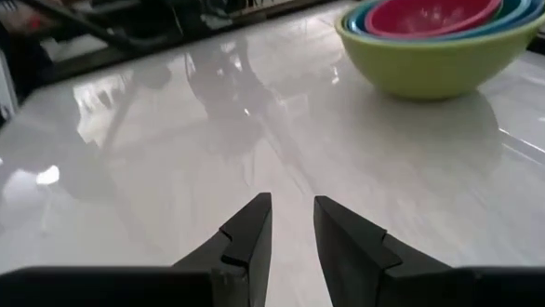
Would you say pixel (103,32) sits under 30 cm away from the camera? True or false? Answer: False
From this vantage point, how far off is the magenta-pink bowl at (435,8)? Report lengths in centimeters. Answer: 34.8 cm
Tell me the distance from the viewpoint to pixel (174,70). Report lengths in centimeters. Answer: 52.9 cm
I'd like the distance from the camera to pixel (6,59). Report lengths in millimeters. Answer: 537 mm
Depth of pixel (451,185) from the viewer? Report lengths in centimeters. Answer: 21.8 cm
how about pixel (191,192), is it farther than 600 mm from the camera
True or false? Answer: False
